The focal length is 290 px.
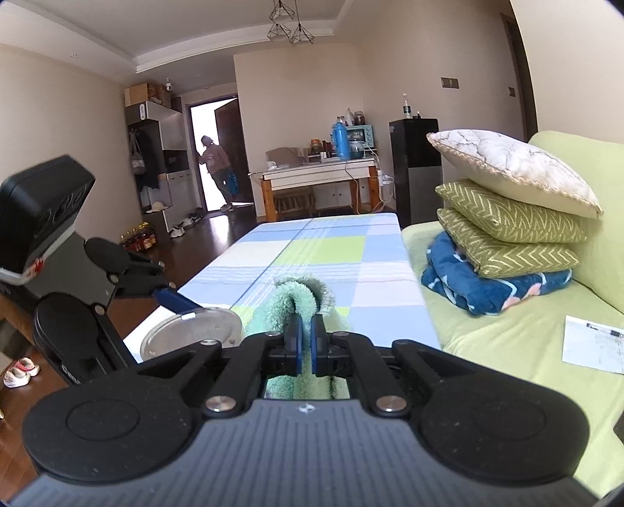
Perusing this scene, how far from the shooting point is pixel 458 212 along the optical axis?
0.808m

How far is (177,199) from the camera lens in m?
3.924

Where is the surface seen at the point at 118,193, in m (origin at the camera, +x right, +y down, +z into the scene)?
(-2.193, -0.680, 2.827)

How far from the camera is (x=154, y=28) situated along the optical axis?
6.916 feet

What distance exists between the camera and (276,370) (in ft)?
0.319

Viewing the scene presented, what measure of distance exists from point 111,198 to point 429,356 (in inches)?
136.88

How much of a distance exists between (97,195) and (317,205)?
8.231 feet

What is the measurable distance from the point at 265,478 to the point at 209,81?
16.140ft

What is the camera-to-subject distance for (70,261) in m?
0.150

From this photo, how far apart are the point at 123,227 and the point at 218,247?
4.144ft

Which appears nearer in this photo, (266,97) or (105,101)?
(105,101)

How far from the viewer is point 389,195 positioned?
2.399 meters

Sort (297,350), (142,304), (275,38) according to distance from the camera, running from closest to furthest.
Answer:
1. (297,350)
2. (142,304)
3. (275,38)

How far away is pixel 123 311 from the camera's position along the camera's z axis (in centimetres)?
177.7

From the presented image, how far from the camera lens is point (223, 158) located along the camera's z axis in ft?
13.734

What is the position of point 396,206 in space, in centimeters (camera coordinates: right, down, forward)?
(74.1, -37.6, 232.7)

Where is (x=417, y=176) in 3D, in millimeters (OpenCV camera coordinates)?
(815, -559, 1997)

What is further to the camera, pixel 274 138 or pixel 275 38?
pixel 274 138

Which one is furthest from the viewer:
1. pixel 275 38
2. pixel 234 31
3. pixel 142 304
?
pixel 234 31

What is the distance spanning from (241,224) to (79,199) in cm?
358.4

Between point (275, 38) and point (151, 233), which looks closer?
point (275, 38)

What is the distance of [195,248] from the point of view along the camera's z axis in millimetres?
2953

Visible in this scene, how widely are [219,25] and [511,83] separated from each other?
3.154 meters
